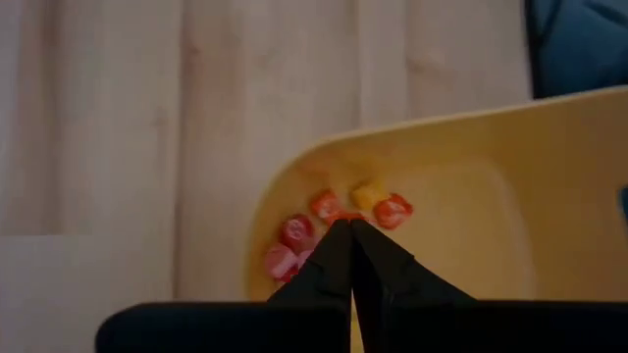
[request] Which is further off, the surface at [389, 285] or the surface at [75, 126]?
[reply] The surface at [75, 126]
[request] I'm trying to tell which is farther from the camera, the surface at [70, 200] or the surface at [277, 63].
[reply] The surface at [277, 63]
[request] How far is the surface at [217, 193] from me, looking through this camera?
[reply] Approx. 0.221 metres
[request] Length of the straight line joining the surface at [75, 126] and the surface at [219, 25]?
[reply] Approx. 0.120 metres
[request] How much more depth does the surface at [219, 25] have than the surface at [78, 195]?
[reply] Approx. 0.039 metres
[request] In three-dimensional space, how far apart are the surface at [217, 193] and the surface at [70, 200]?
[reply] Approx. 0.087 metres
[request] Taking depth into account, what's the distance between the surface at [389, 285] and the surface at [277, 63]?
[reply] Approx. 0.218 metres
